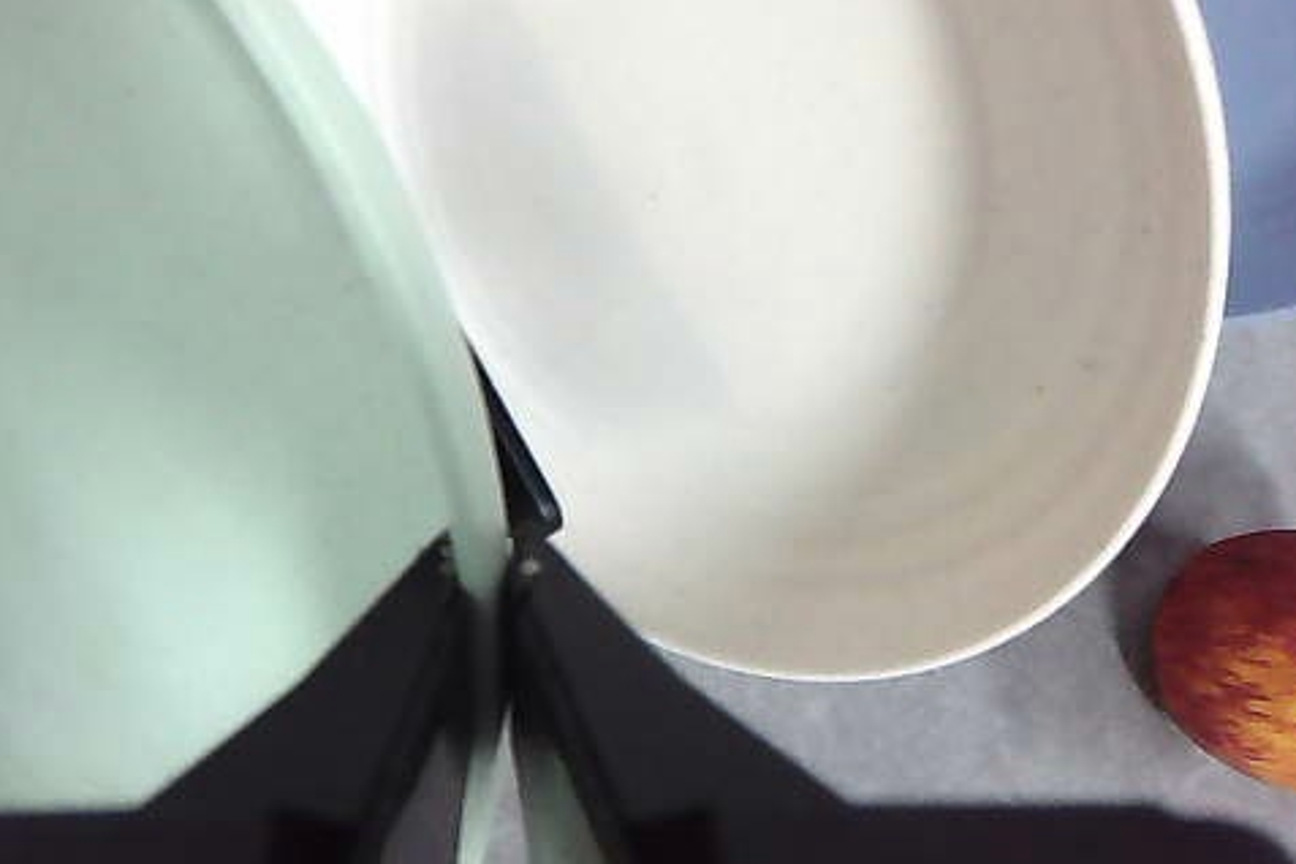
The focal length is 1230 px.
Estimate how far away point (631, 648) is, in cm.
10.2
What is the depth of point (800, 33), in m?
0.207
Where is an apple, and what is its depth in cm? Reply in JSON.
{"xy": [1243, 634], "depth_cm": 32.2}
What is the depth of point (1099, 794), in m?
0.362
